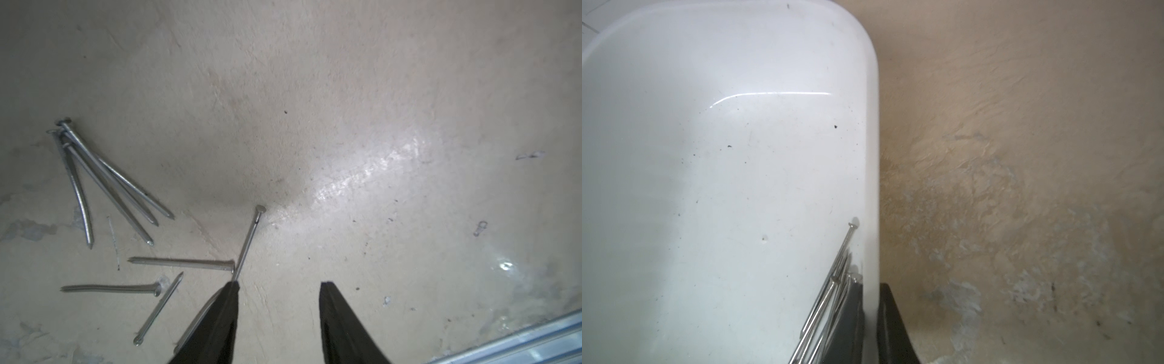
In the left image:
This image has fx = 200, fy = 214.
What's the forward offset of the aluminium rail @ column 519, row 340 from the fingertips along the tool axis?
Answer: I'd say 3 cm.
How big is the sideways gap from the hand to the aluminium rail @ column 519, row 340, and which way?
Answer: It's 20 cm to the right.
